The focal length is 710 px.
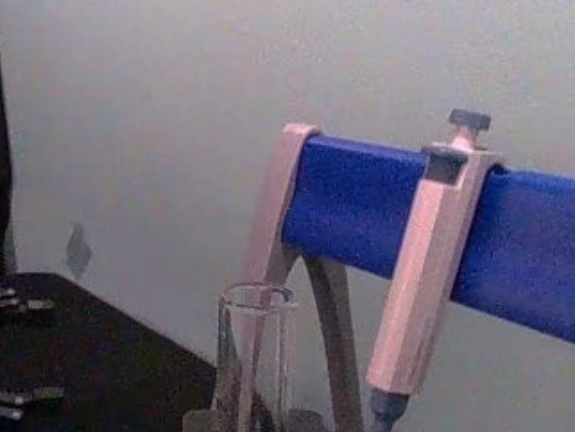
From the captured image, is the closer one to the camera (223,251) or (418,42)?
(418,42)

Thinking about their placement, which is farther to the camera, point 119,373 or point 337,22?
point 119,373

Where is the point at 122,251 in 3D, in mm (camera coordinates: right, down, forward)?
(-194, 42, 816)

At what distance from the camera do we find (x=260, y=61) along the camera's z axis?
602mm

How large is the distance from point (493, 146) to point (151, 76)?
38.7cm

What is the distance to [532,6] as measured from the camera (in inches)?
16.89

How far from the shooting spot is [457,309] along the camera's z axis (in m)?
0.496

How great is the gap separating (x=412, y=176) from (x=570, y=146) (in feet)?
0.378

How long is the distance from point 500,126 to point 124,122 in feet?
1.462

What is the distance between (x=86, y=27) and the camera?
2.605 ft

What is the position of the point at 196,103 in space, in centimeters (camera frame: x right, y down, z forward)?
(-8.9, -10.9, 67.4)

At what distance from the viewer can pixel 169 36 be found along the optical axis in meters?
0.688

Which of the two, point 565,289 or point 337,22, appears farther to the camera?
point 337,22

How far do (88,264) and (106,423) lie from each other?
0.324 m

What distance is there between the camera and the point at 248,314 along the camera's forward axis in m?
0.141

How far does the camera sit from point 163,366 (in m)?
0.695

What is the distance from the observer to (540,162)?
17.40 inches

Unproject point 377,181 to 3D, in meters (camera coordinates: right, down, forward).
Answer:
(0.047, -0.019, 0.388)

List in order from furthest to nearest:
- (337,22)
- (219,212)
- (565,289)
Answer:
(219,212) → (337,22) → (565,289)

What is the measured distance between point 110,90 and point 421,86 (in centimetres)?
41.3

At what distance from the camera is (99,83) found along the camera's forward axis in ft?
2.602

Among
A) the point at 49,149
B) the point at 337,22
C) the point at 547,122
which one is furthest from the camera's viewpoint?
the point at 49,149

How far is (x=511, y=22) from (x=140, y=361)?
47.0 centimetres
